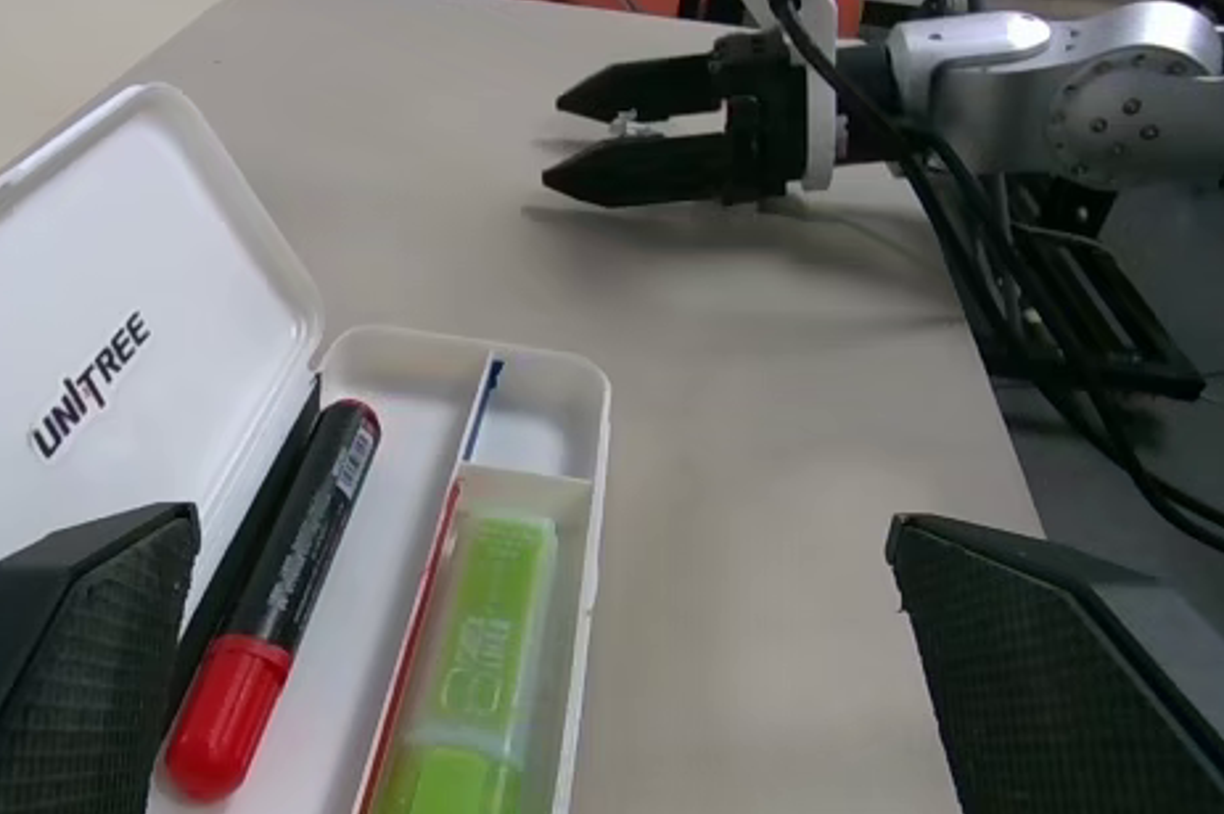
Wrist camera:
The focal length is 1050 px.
**Could the gripper sweep through the whole left half of the photo and hit the red marker @ column 247, row 667?**
yes

**To shift a digital zoom from framing the red marker @ column 247, row 667 to framing the green marker @ column 445, row 812, which horizontal direction must the view pan in the image, right or left?**
right

**Going by the picture, should the case @ column 88, row 344 be shifted left or right to make it less off-centre?**
right

**Compared with the red marker @ column 247, row 667, does the green marker @ column 445, row 812 have more room between it and the photo's top edge?**
yes

**If this photo were cropped to just its left half, would most of the case @ column 88, row 344 survive the crop?**
yes

